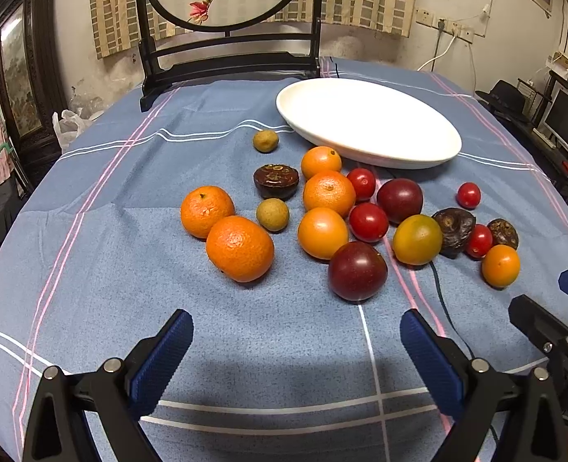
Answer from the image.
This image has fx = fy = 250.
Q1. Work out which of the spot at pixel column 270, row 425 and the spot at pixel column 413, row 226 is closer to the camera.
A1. spot at pixel column 270, row 425

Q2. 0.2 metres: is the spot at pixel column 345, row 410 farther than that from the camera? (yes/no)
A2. no

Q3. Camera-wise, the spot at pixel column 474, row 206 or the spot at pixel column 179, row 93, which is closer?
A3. spot at pixel column 474, row 206

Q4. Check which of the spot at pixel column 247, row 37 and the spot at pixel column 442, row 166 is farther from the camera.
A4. spot at pixel column 247, row 37

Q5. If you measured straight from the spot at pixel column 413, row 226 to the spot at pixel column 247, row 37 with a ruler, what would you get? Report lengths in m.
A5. 0.455

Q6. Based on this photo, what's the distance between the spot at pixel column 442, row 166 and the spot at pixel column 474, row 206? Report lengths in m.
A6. 0.076

